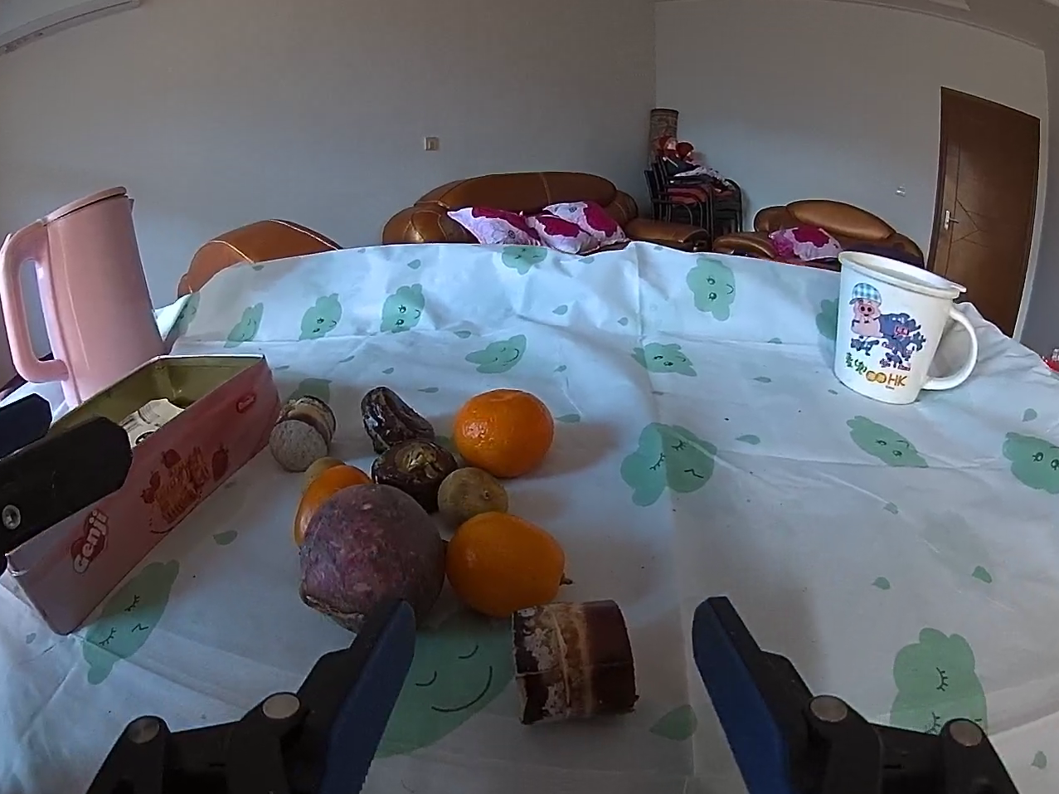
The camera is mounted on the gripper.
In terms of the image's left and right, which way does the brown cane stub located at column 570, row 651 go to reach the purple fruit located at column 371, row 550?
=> left
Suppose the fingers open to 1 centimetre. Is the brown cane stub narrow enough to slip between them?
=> nope
